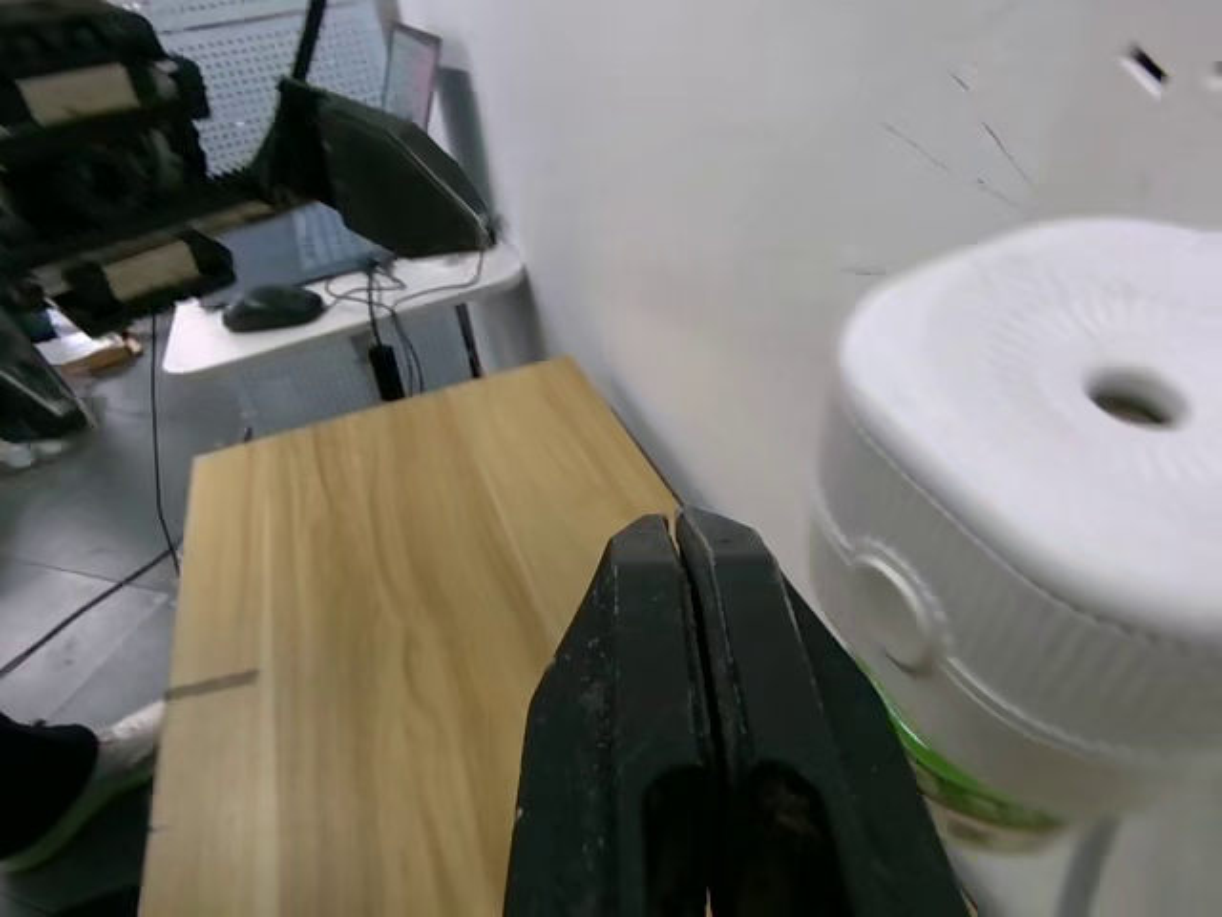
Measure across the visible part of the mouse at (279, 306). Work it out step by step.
Physical span ≈ 11.7 cm
Edges: (221, 312), (324, 302)
Apparent span = √((324 − 221)² + (312 − 302)²) = 103 px
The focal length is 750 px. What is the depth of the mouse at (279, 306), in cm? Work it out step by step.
Depth = focal length × physical span ÷ apparent span = 750 × 11.7 ÷ 103 = 85.2 cm
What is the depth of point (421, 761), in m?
0.345
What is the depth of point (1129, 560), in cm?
7.8
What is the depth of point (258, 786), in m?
0.344
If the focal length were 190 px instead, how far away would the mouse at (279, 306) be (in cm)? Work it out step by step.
Depth = focal length × physical span ÷ apparent span = 190 × 11.7 ÷ 103 = 21.6 cm
